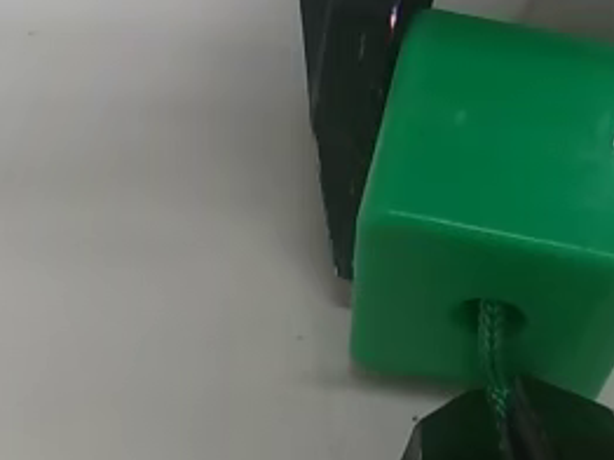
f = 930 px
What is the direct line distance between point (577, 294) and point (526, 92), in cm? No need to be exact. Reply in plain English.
The estimated distance from point (526, 92) to point (577, 294) is 2 cm.
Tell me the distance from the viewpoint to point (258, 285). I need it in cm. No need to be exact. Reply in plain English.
Along the camera's viewing axis, point (258, 285) is 11 cm out.
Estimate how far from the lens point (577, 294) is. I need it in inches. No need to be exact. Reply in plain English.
From the viewpoint of this photo, point (577, 294) is 3 in away.
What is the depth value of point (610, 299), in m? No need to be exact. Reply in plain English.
In this image, the depth of point (610, 299) is roughly 0.09 m.
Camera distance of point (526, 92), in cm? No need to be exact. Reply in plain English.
From where the picture was taken, point (526, 92) is about 9 cm away.
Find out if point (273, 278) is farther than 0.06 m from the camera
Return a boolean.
True
